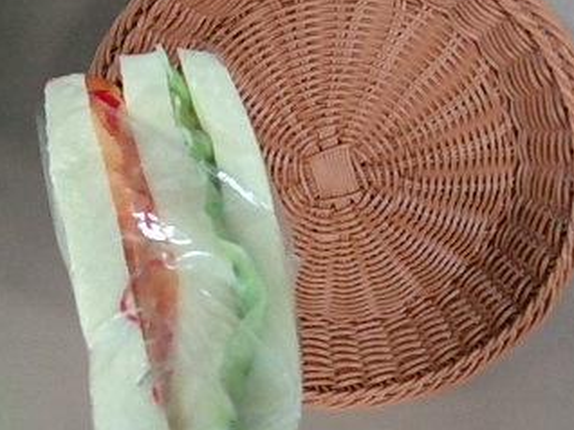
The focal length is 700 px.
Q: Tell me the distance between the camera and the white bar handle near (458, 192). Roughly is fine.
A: There isn't a white bar handle in this view.
